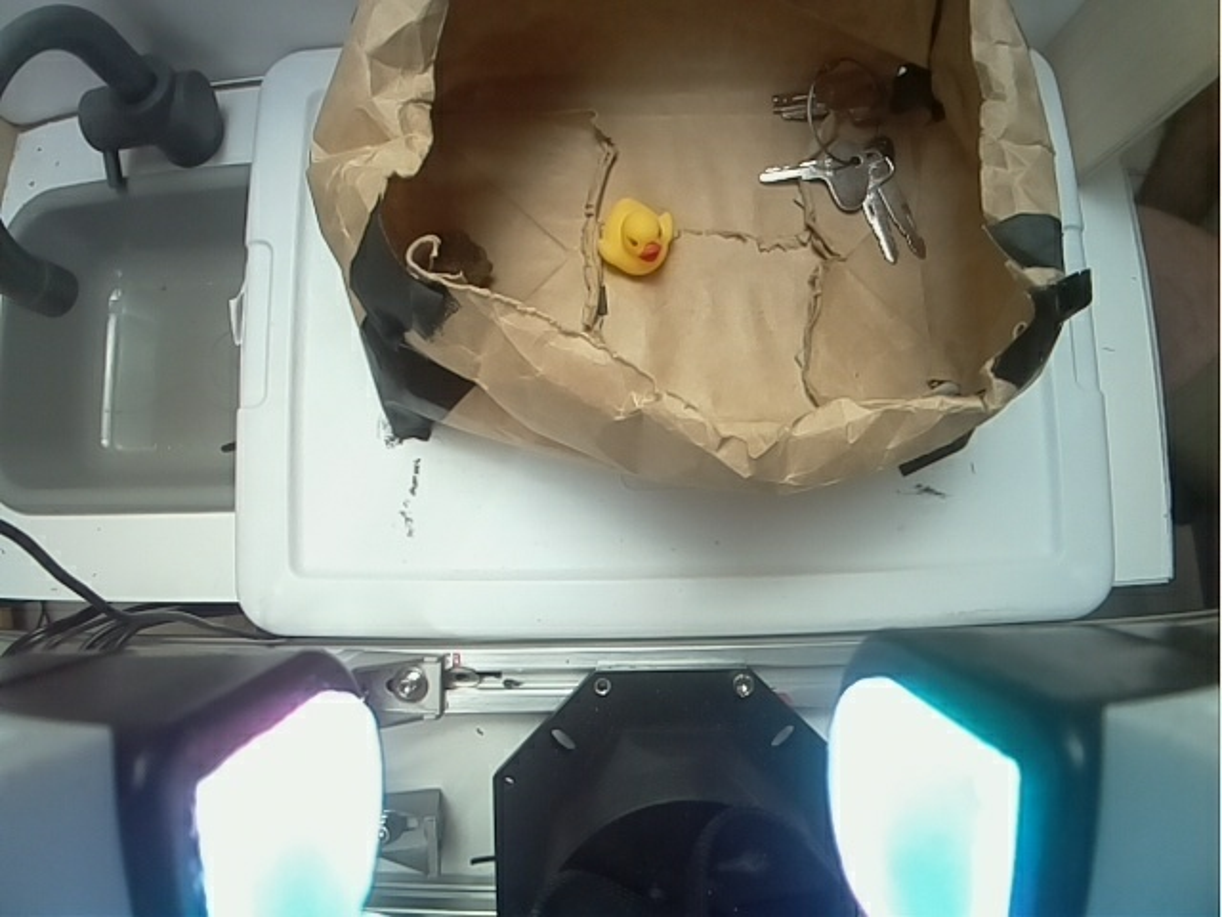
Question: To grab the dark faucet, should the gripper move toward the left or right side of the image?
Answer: left

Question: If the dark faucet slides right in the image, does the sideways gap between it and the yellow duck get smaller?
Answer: yes

